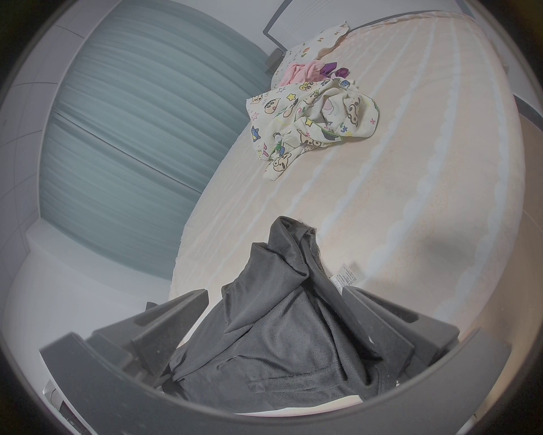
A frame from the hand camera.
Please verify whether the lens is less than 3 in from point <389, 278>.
No.
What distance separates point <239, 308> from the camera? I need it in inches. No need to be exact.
8 in.
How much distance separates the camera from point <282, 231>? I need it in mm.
172 mm.
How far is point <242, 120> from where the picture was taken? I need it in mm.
1378 mm.
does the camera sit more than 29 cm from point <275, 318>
No.
